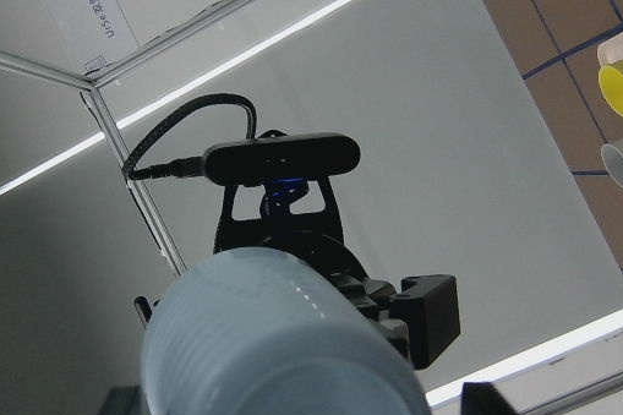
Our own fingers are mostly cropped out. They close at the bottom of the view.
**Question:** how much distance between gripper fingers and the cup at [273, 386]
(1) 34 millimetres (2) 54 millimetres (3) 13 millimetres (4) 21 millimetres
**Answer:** (1) 34 millimetres

